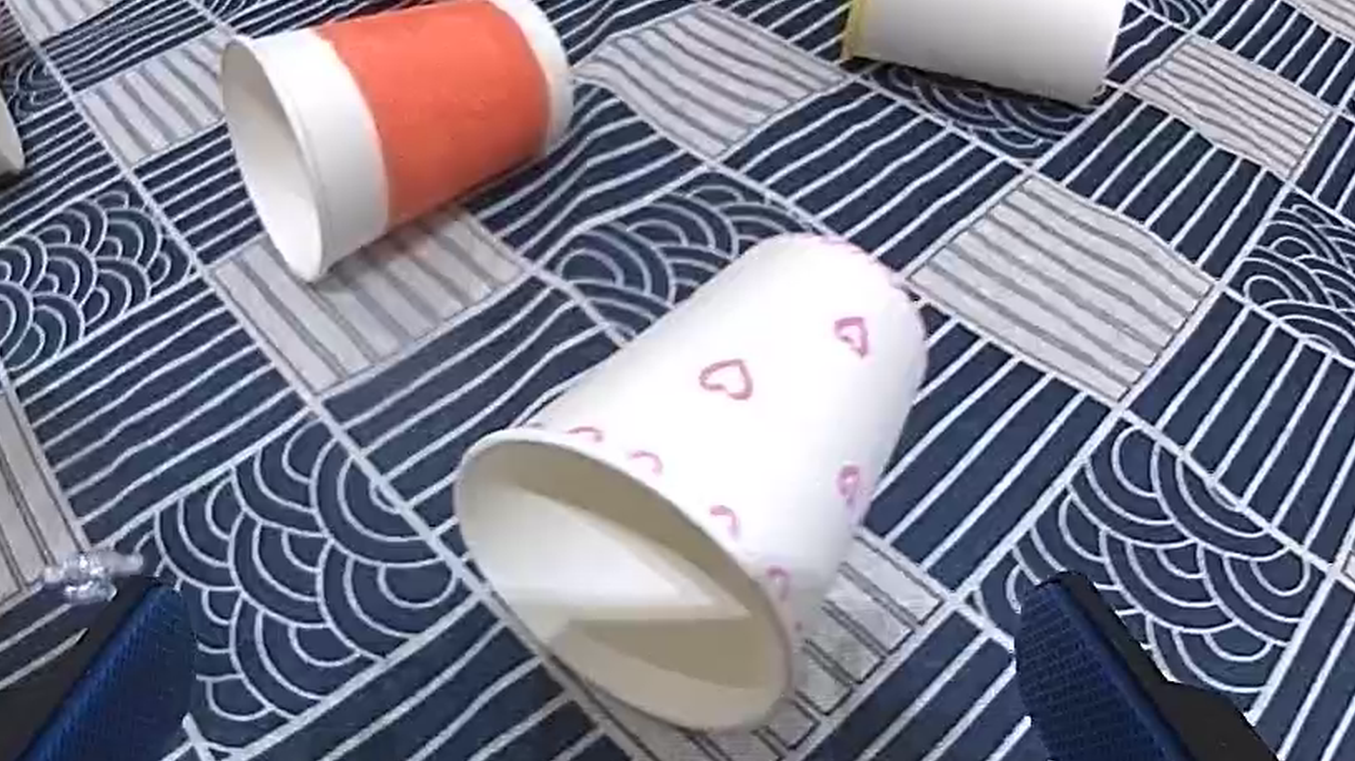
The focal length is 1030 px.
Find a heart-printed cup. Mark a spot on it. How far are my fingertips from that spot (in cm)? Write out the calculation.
Where the fingertips would meet: at (599, 580), depth ~ 12.9 cm
Heart-printed cup: at (702, 471), depth ~ 16.3 cm
Ahead = object depth - fingertip depth = 16.3 - 12.9 = 3.4 cm
Right of the fingertips ~ 1.7 cm
Down from the fingertips ~ -0.9 cm
Distance = sqrt(ahead**2 + right**2 + down**2) = sqrt(3.4**2 + 1.7**2 + (-0.9)**2) = 3.9 cm
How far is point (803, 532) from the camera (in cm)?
16.9
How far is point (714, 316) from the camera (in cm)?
19.8
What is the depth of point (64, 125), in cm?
38.0
